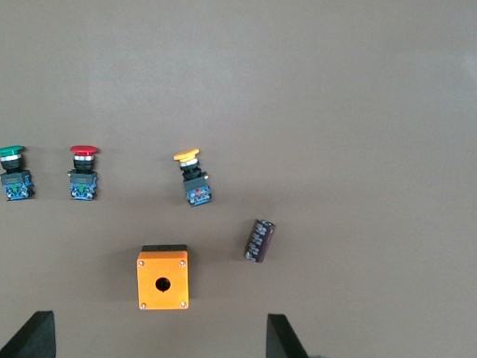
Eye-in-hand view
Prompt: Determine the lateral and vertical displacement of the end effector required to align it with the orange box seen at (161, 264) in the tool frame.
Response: It's 23 mm left and 85 mm down.

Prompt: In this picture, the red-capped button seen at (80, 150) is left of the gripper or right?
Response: For the red-capped button seen at (80, 150), it's left.

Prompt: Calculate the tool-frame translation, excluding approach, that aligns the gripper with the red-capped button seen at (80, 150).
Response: Go 140 mm left and 77 mm up.

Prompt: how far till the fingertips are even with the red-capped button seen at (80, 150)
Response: 369 mm or so.

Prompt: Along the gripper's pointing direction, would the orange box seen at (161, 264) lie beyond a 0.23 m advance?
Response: Yes.

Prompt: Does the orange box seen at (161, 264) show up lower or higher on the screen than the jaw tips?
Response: In the picture, the orange box seen at (161, 264) appears higher than the jaw tips.

